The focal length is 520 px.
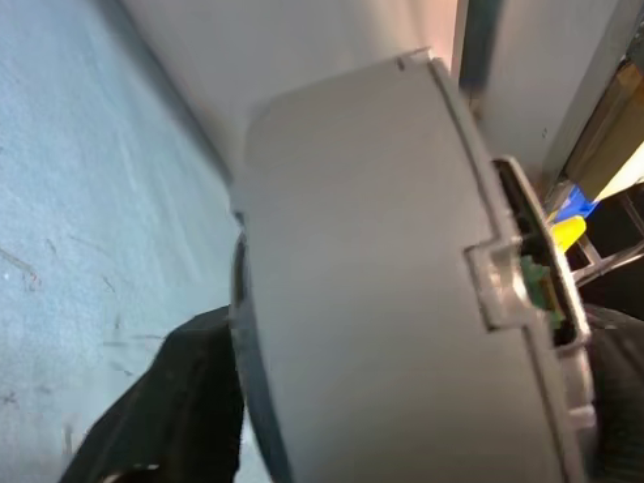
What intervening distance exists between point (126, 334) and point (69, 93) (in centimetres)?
14.4

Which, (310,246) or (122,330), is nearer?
(310,246)

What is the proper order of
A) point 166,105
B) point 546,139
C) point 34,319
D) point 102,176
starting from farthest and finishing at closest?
point 546,139, point 166,105, point 102,176, point 34,319

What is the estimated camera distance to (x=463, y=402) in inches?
2.33

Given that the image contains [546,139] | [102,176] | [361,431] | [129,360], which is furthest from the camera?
[546,139]

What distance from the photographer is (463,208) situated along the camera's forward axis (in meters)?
0.065

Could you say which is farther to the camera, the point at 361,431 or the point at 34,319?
the point at 34,319

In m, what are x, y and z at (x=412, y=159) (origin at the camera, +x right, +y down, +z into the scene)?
(0.012, -0.011, 0.069)

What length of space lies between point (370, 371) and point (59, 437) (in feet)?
0.450

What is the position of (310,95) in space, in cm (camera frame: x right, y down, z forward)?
(-0.2, -2.2, 8.0)

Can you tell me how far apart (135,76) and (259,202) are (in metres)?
0.428

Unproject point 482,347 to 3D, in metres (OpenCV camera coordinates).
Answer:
(0.019, 0.013, 0.060)

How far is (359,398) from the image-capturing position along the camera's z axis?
61mm

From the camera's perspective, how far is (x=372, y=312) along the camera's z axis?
62 millimetres

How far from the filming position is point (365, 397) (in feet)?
0.199

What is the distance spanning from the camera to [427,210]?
65 mm

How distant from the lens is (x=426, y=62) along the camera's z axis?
0.258ft

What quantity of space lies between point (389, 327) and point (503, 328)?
14 mm

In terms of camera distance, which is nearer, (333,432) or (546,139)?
(333,432)

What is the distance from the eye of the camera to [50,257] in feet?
0.650

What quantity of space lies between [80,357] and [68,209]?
73 mm

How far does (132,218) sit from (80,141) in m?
0.050

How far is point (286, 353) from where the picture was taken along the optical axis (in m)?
0.062
